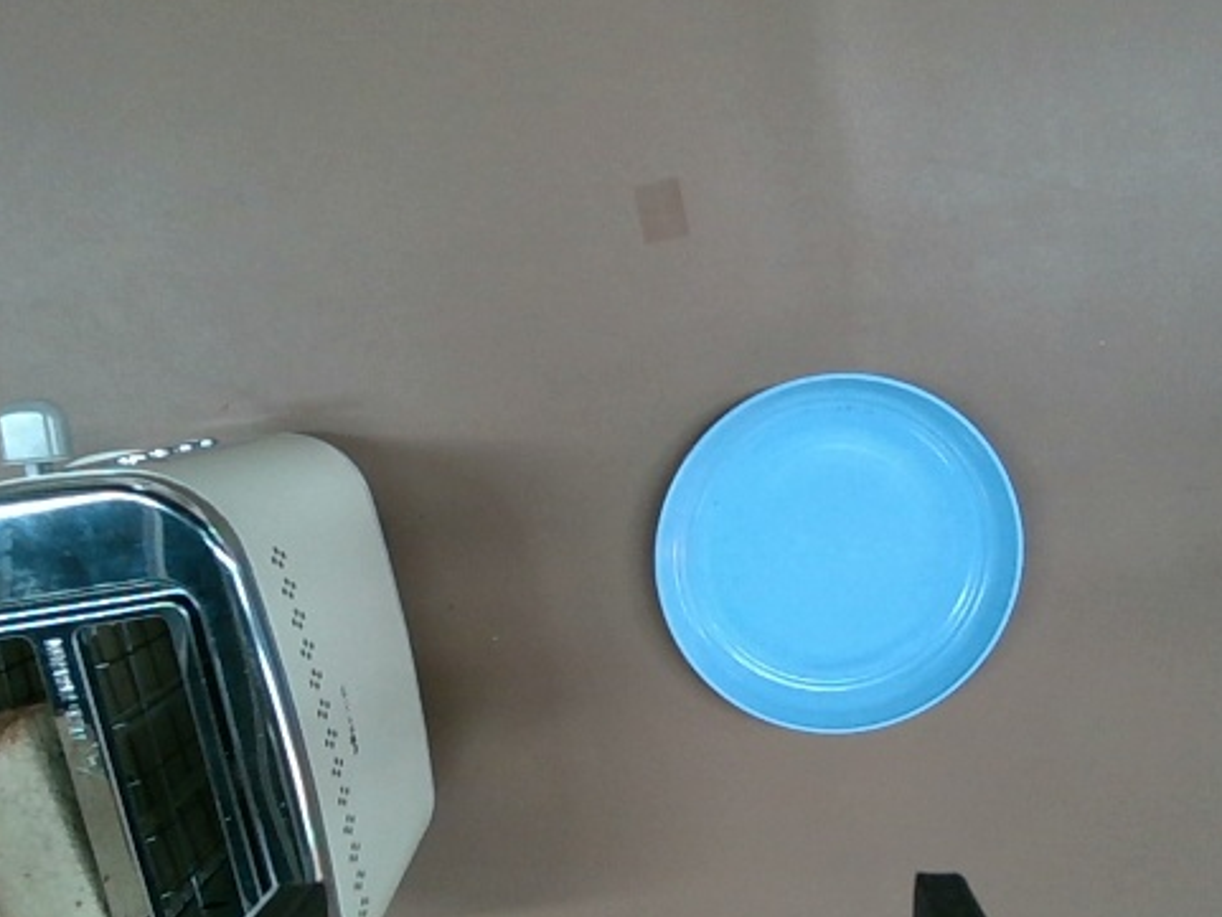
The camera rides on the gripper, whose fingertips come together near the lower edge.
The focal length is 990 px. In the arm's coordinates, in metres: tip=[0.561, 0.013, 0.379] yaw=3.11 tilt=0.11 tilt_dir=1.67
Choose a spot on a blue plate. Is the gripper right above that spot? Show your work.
Blue plate: at (839, 542)
Where the gripper would land: (661, 505)
Gap right in the image: about 0.098 m
Gap up in the image: about -0.025 m
Image right, in the arm's axes = (cos(yaw), sin(yaw)) = (cos(3.11), sin(3.11)) = (-1.000, 0.032)
Image up, in the arm's axes = (-sin(yaw), cos(yaw)) = (-0.032, -1.000)
Move = gap right * image right + gap up * image up = 0.098 * (-1.000, 0.032) + (-0.025) * (-0.032, -1.000) = (-0.097, 0.028) m
Target = tip + move = (0.561, 0.013) + (-0.097, 0.028) = (0.464, 0.041) m
Length of the move = sqrt((-0.097)^2 + 0.028^2) = 0.101 m
Lined up (within 0.02 m)? 0.101 >= 0.02, so no
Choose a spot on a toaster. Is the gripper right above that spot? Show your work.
Toaster: at (189, 593)
Where the gripper would land: (661, 505)
Gap right in the image: about -0.171 m
Gap up in the image: about 0.001 m
Image right, in the arm's axes = (cos(yaw), sin(yaw)) = (cos(3.11), sin(3.11)) = (-1.000, 0.032)
Image up, in the arm's axes = (-sin(yaw), cos(yaw)) = (-0.032, -1.000)
Move = gap right * image right + gap up * image up = -0.171 * (-1.000, 0.032) + 0.001 * (-0.032, -1.000) = (0.171, -0.006) m
Target = tip + move = (0.561, 0.013) + (0.171, -0.006) = (0.732, 0.007) m
Length of the move = sqrt(0.171^2 + (-0.006)^2) = 0.171 m
Lined up (within 0.02 m)? 0.171 >= 0.02, so no
